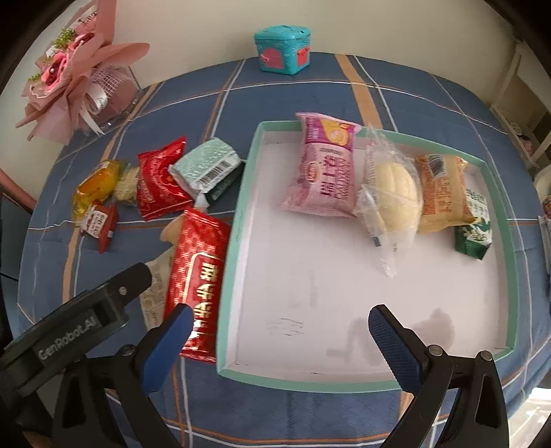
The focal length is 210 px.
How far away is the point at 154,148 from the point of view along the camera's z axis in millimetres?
245

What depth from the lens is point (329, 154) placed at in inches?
6.28

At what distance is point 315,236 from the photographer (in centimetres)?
17.9

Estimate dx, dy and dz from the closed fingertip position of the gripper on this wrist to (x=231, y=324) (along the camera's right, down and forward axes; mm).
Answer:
(-39, 27, 25)

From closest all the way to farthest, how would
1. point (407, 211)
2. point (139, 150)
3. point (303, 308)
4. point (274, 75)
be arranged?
point (407, 211)
point (303, 308)
point (139, 150)
point (274, 75)

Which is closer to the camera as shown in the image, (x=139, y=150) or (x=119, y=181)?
(x=119, y=181)

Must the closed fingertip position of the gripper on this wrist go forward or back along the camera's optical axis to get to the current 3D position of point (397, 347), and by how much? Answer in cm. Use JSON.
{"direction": "back", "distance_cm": 5.9}

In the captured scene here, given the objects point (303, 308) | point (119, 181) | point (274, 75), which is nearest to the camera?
point (303, 308)

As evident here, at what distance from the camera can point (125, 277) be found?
0.10 metres

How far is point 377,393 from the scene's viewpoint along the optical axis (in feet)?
0.42

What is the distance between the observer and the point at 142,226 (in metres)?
0.20

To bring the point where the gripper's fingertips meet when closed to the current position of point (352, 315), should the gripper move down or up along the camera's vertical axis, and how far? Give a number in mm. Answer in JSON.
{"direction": "down", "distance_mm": 21}

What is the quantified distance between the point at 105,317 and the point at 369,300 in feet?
0.58

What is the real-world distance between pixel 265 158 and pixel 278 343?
179mm

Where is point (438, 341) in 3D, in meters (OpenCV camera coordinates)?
(0.144, 0.089, 0.136)

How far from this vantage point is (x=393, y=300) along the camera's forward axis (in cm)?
15.4

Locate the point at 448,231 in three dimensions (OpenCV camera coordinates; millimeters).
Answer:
(173, -12, 166)

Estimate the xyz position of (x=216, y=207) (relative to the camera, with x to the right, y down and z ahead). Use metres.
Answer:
(-0.062, -0.035, 0.201)

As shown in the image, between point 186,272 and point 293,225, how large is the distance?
9.7 cm

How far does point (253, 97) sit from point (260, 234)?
218mm

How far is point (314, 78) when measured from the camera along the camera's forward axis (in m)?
0.27

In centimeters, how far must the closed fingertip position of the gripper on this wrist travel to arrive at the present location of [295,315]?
3.9

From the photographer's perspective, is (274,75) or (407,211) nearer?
(407,211)

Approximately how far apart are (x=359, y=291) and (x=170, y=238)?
0.526 feet

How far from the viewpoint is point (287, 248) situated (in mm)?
178

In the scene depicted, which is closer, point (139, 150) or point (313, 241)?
point (313, 241)

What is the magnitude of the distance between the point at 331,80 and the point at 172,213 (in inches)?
12.05
